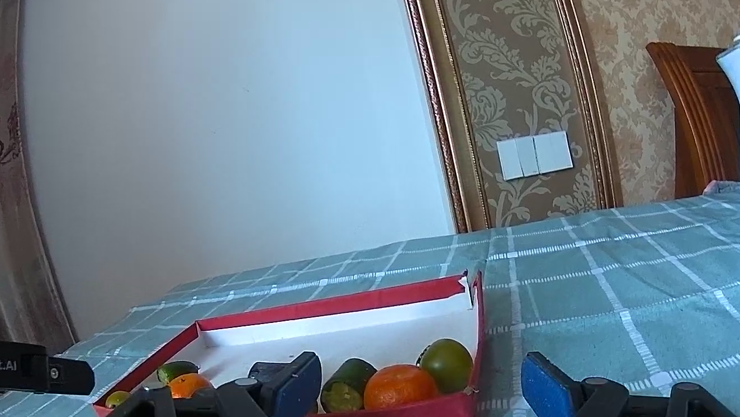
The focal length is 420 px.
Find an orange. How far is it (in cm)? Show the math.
Pixel: (396, 385)
Edges: (363, 392), (431, 377)
Apparent size = sqrt((431 - 363)^2 + (392 - 377)^2) = 70 px
Physical size ≈ 4.1 cm
Depth = focal length * physical size / apparent size = 420 * 4.1 / 70 = 24.6 cm
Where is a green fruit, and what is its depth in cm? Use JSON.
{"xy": [446, 360], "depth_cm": 25.7}
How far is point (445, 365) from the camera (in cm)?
25.4
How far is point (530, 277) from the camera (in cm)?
44.1
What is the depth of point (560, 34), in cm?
85.5
